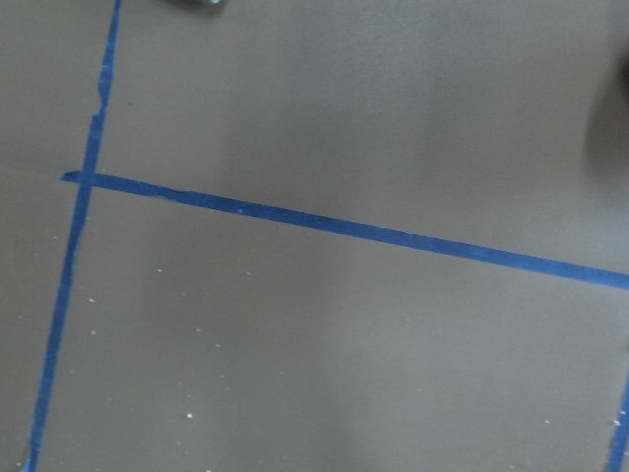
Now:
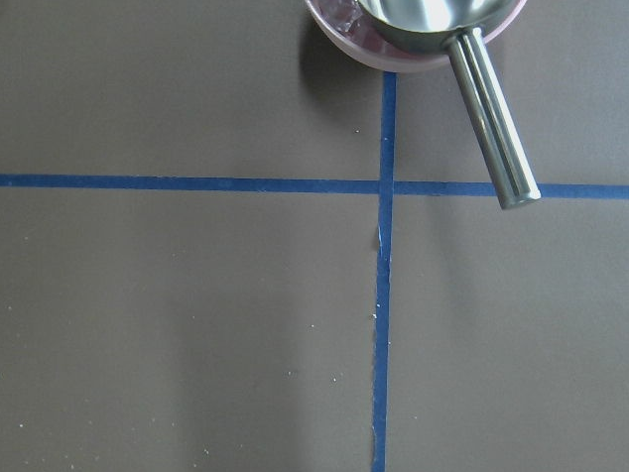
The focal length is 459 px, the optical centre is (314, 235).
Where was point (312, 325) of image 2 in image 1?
[546, 420]
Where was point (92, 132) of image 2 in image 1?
[340, 170]
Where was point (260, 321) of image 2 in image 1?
[490, 407]
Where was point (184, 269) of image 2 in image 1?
[416, 336]
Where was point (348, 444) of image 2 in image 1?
out of view
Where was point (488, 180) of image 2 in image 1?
out of view
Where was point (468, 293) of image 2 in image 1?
out of view
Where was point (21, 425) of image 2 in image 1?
[208, 471]
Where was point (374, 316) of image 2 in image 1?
[616, 423]
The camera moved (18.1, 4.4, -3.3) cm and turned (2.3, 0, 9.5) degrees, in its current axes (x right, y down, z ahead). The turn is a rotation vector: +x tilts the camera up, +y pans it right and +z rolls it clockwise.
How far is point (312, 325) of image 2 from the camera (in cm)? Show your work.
Same point in image 1: (546, 420)
Lens distortion: small
Without the rotation = (546, 420) rotated by (-2.3, 0, -9.5) degrees = (579, 400)
Disparity in x = 579 - 312 = 267 px
Pixels from centre = 579 - 314 = 265 px
Depth = (focal length * move right - pixels from centre * move ahead) / disparity = (459 * 18.1 - 265 * (-3.3)) / 267 = (8307.9 - (-874.5)) / 267 = 9182.4 / 267 = 34.4 cm
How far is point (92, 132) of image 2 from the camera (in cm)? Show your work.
Same point in image 1: (340, 170)
Lens distortion: small
Without the rotation = (340, 170) rotated by (-2.3, 0, -9.5) degrees = (330, 185)
Disparity in x = 330 - 92 = 238 px
Pixels from centre = 330 - 314 = 16 px
Depth = (focal length * move right - pixels from centre * move ahead) / disparity = (459 * 18.1 - 16 * (-3.3)) / 238 = (8307.9 - (-52.8)) / 238 = 8360.7 / 238 = 35.1 cm
